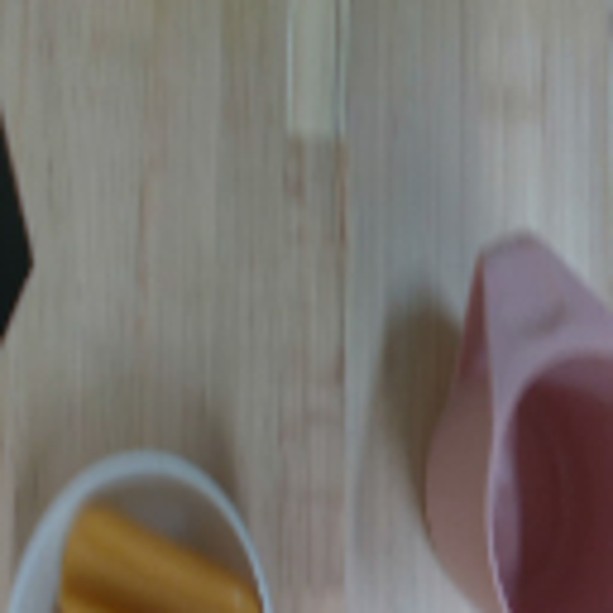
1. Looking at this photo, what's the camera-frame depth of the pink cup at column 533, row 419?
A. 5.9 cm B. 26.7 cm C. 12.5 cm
B
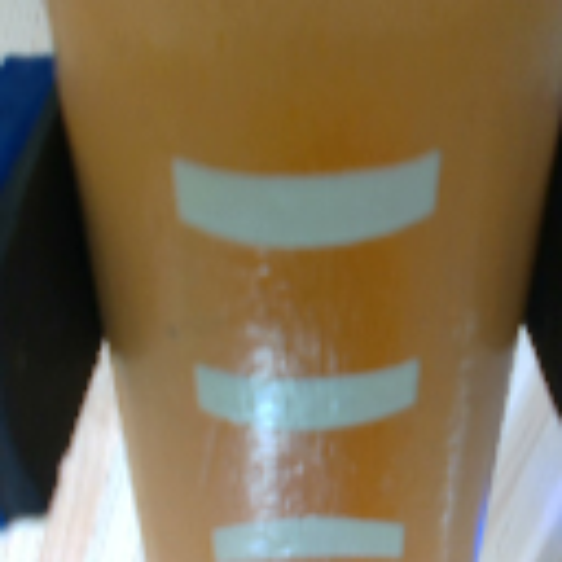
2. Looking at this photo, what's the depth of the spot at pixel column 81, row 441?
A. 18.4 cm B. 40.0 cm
B
